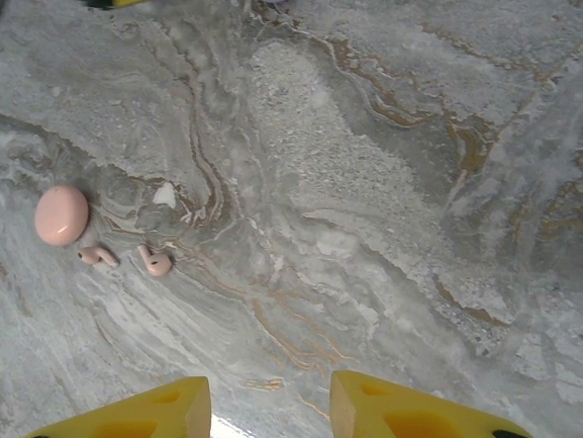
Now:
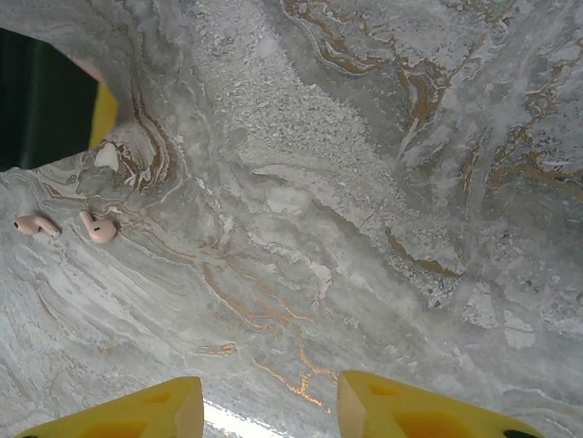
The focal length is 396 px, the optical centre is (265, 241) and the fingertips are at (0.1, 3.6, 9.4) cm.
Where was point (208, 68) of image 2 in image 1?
[263, 116]
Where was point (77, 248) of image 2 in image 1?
[133, 279]
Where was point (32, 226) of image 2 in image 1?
[94, 256]
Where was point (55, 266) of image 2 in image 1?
[112, 295]
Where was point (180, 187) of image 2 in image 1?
[233, 227]
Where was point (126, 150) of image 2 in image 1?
[183, 189]
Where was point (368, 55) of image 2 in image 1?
[417, 108]
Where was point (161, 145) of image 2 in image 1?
[216, 186]
